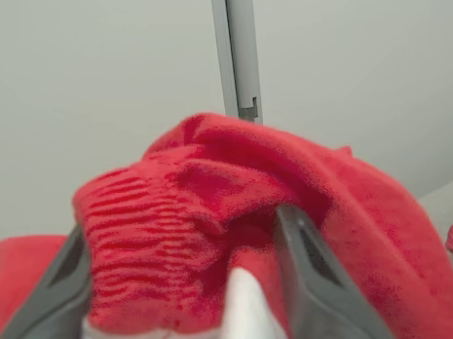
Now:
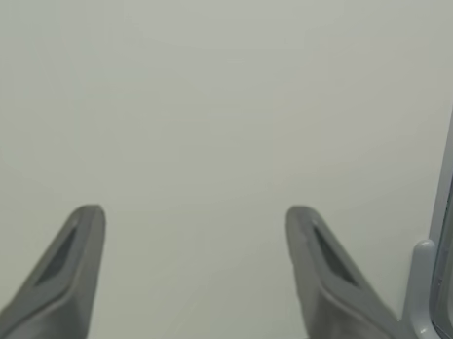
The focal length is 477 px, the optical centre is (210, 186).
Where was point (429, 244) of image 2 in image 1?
hidden
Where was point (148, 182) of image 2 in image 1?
out of view
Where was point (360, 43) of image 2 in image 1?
[123, 88]
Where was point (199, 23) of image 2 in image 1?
out of view
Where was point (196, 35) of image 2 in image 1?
out of view
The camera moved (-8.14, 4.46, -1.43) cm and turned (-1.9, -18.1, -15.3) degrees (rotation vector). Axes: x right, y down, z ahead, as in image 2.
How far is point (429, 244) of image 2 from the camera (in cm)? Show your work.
Same point in image 1: hidden, so can't triangulate
Depth by eye ≈ 80.9 cm
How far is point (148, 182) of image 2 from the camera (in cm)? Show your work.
Same point in image 1: out of view, so can't triangulate
Depth by eye ≈ 64.8 cm
